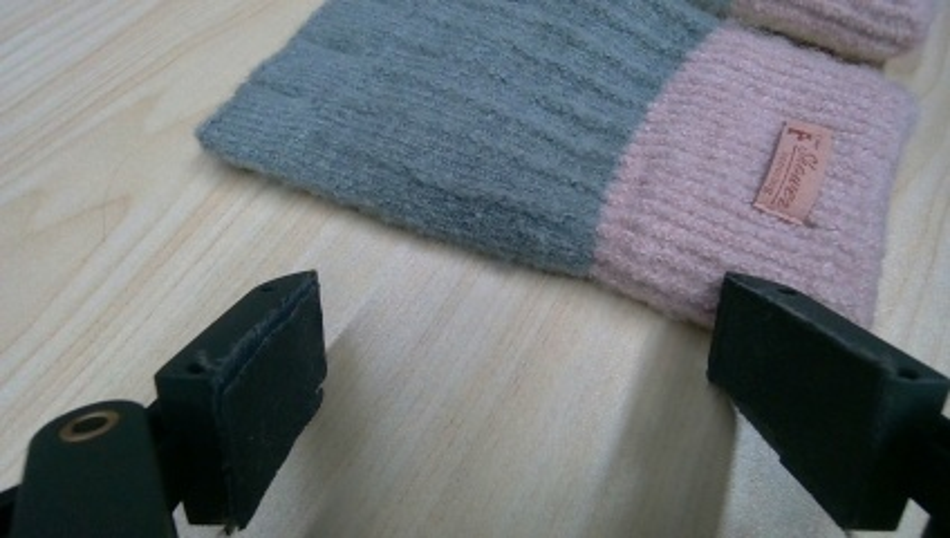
The little pink tag measures 1.1 centimeters across.
In this image, the depth of the little pink tag is roughly 10.9 centimeters.
